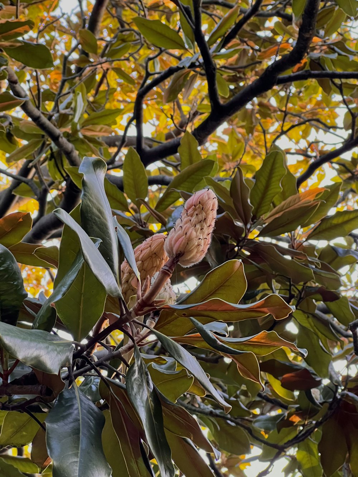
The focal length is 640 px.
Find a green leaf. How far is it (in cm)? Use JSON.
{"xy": [218, 312], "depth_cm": 75.0}
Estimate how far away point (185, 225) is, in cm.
77.3
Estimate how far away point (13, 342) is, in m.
0.606
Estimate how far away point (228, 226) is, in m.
1.208
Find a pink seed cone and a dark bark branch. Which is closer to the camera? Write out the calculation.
Pink seed cone: pixel (193, 229), depth ≈ 76.8 cm
Dark bark branch: pixel (42, 121), depth ≈ 159.7 cm
Compare the depths: 76.8 < 159.7
Answer: pink seed cone
